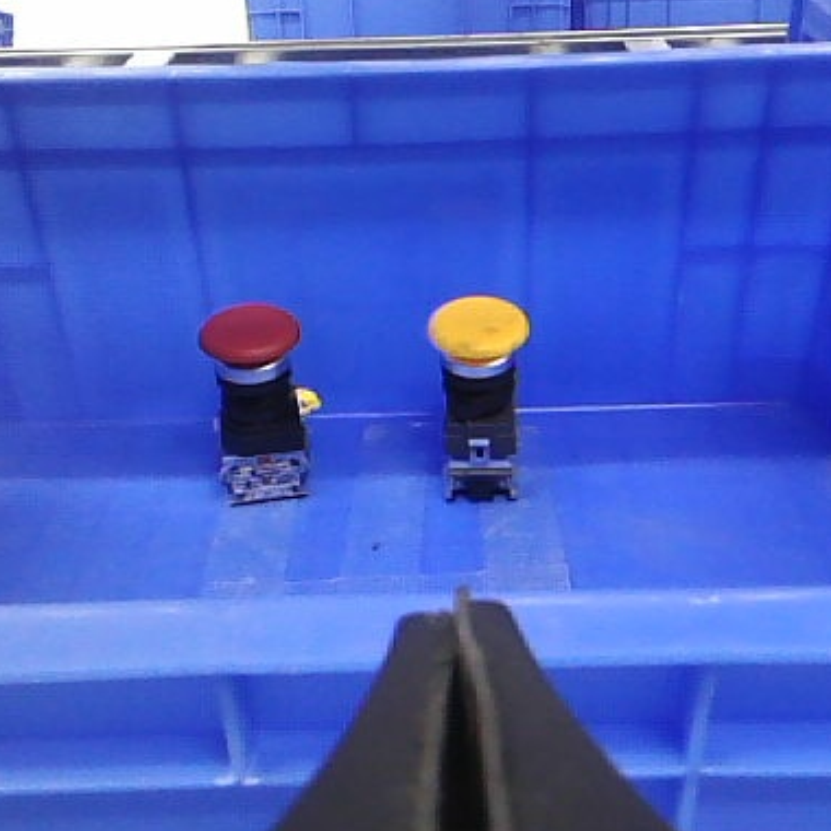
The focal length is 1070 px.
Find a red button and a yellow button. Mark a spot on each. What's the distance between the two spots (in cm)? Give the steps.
Red button: pixel (252, 337), depth ≈ 39.7 cm
Yellow button: pixel (477, 329), depth ≈ 39.4 cm
Offset across the image ≈ 8.4 cm
Depth offset = 39.7 - 39.4 = 0.3 cm
Distance = sqrt(offset across the image^2 + depth offset^2) = sqrt(8.4^2 + 0.3^2) = 8.4 cm
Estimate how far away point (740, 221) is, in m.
0.43
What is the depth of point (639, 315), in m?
0.45
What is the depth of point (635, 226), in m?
0.43
